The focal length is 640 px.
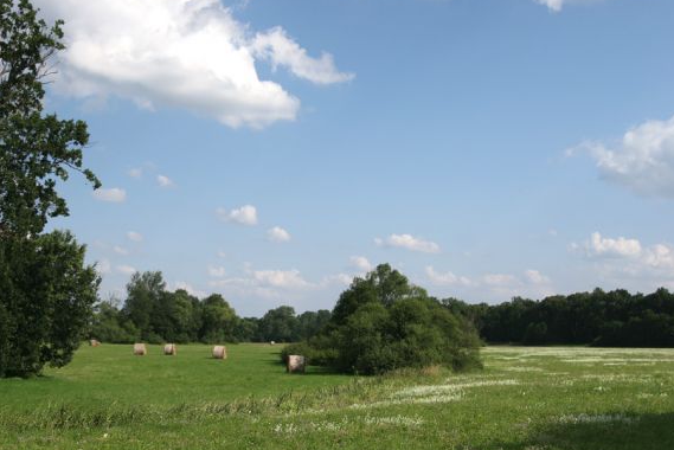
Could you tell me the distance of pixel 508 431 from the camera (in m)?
15.1

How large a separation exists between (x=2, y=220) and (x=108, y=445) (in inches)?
1089

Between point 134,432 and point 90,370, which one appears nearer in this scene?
point 134,432

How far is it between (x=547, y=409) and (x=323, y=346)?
132 ft

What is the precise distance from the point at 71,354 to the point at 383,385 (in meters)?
20.5

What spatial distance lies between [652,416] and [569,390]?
7.93m

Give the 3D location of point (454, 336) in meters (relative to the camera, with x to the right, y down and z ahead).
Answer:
(8.81, 8.41, 48.09)

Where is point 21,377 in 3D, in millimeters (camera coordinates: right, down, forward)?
(-18600, 8987, 37681)

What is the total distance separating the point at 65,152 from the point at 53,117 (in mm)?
2081

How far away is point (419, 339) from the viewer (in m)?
45.4

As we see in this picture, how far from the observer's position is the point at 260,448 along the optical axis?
13.9 meters

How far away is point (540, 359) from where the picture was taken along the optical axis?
216 ft

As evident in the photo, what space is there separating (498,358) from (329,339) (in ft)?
82.8

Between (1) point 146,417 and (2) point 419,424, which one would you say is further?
(1) point 146,417

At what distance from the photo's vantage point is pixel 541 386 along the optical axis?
2707 cm

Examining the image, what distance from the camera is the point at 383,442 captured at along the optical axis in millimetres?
14279

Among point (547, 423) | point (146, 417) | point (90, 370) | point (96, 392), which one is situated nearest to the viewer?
point (547, 423)

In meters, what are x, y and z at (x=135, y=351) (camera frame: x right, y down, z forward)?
(-23.46, 14.70, 74.42)

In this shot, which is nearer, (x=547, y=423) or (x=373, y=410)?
(x=547, y=423)

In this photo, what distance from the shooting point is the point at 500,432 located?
15019 mm

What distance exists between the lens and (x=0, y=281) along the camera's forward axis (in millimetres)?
36293

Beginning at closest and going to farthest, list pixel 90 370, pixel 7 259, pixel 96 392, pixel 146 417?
pixel 146 417 → pixel 96 392 → pixel 7 259 → pixel 90 370

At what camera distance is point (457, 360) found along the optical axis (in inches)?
1872
